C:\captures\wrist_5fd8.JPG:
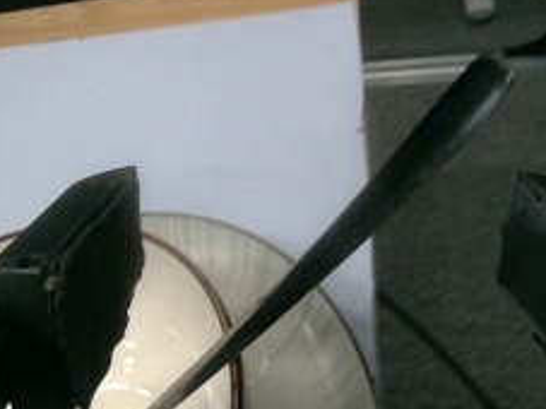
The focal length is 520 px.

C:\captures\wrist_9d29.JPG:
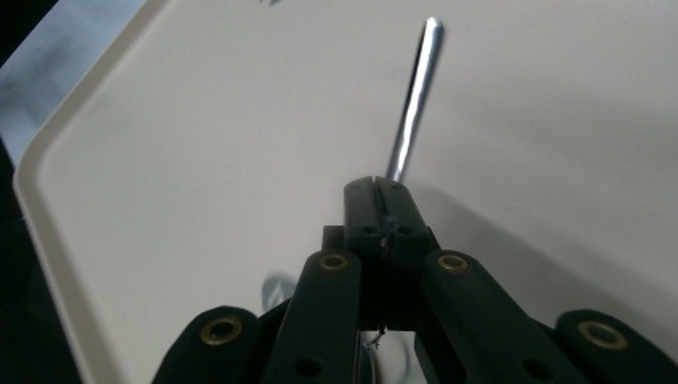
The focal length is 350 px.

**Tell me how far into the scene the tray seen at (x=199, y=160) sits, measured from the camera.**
About 19.7 cm.

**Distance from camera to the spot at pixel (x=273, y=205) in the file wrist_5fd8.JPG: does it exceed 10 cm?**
Yes.

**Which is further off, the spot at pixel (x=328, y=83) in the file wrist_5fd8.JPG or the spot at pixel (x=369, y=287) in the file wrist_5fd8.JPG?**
The spot at pixel (x=328, y=83) in the file wrist_5fd8.JPG.

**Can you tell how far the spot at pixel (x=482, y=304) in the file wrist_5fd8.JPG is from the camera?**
About 87.9 cm.

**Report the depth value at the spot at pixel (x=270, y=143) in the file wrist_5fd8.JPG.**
About 27.2 cm.

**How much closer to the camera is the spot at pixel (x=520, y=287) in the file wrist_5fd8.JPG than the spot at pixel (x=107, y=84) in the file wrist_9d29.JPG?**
18.7 cm.

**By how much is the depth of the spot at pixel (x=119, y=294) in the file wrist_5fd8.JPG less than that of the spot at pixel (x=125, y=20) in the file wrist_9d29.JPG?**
22.3 cm.

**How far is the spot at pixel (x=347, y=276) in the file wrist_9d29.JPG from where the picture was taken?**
About 6.9 cm.

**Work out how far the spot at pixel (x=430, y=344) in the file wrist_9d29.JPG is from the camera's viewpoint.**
About 7.0 cm.

